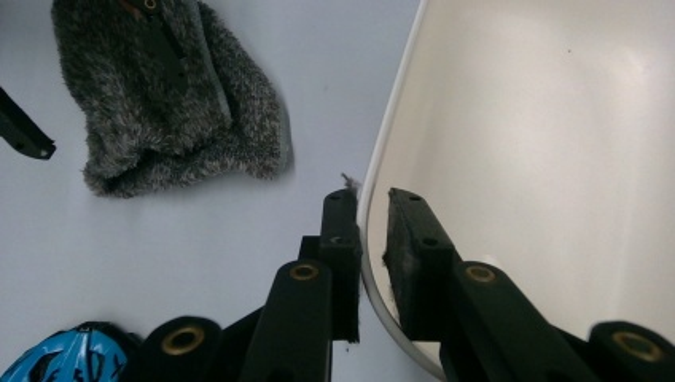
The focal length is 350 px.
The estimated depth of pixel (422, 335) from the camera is 8.0 cm.
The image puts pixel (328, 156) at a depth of 24.5 cm.
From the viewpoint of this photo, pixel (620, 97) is 25.7 cm away.
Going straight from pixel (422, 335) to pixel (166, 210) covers 20.7 cm.
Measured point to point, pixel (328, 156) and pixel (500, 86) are 14.1 cm apart.
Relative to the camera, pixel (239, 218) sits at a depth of 23.3 cm.
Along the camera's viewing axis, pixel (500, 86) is 25.9 cm out.
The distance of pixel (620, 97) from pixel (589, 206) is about 9.0 cm.
